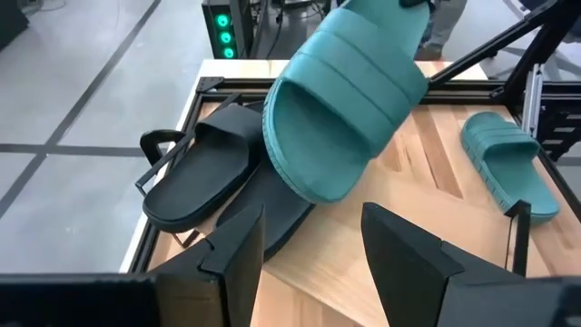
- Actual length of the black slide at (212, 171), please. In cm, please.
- About 18.4 cm
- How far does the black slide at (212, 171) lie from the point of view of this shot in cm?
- About 36.5 cm
